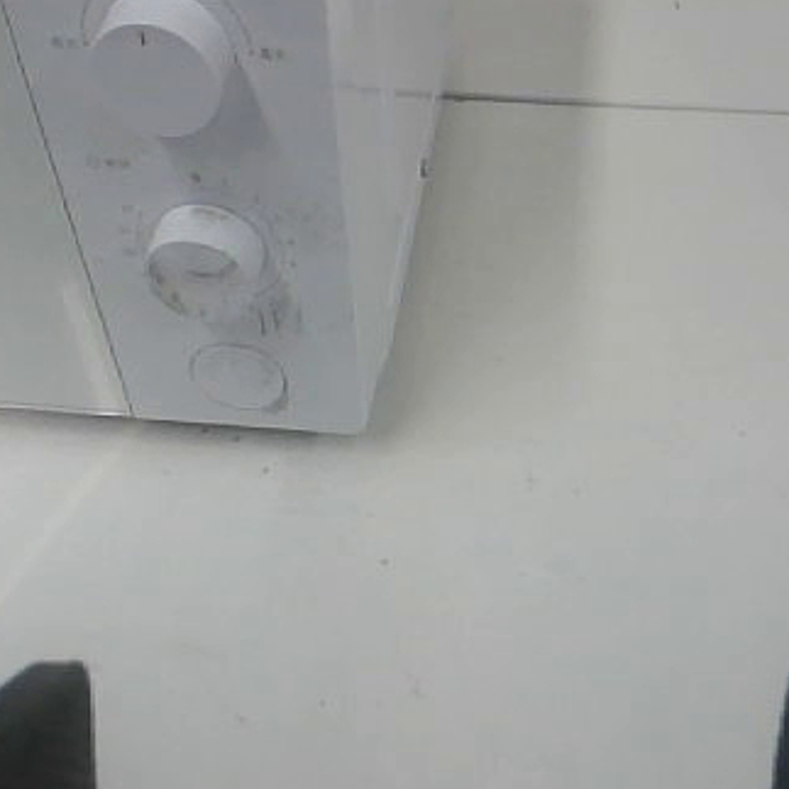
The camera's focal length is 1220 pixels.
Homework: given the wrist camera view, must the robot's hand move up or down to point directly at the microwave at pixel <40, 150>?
Up.

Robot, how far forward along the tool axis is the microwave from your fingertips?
Approximately 28.7cm.

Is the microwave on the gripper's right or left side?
Left.

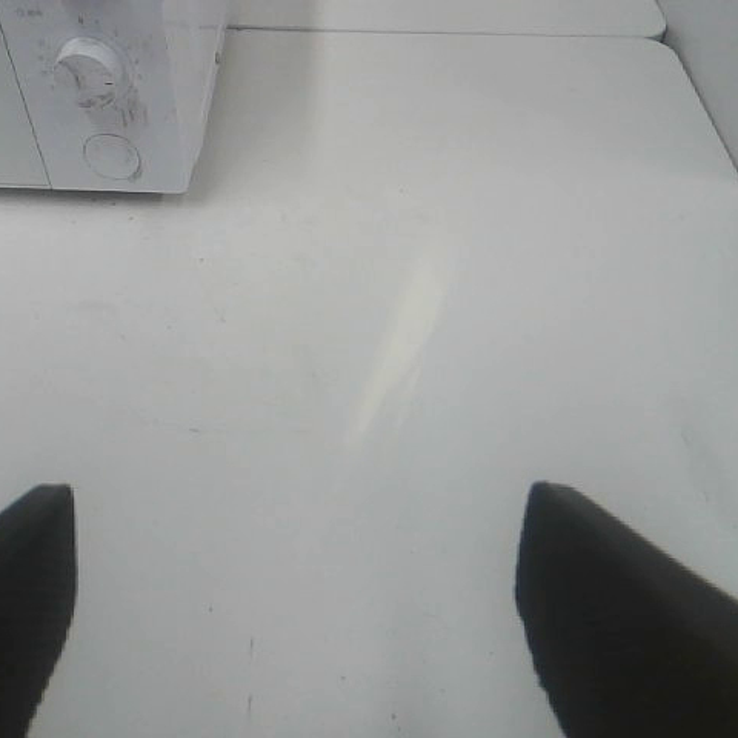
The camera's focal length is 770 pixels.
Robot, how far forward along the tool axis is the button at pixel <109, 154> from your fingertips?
Approximately 40.5cm.

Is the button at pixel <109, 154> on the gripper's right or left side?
Left.

